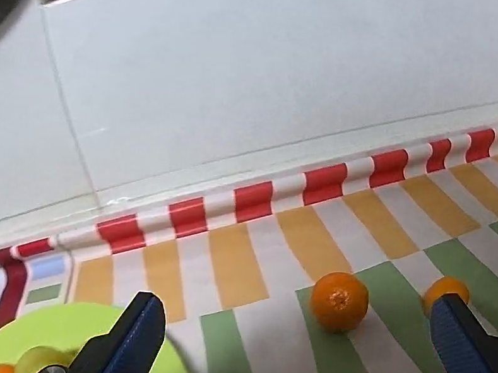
Would cropping away the left half of this picture keep the small orange fruit at (x=338, y=301) in view?
Answer:
Yes
Would the small orange fruit at (x=338, y=301) be on the left or right hand side of a person facing the camera head-on?
Answer:
Left
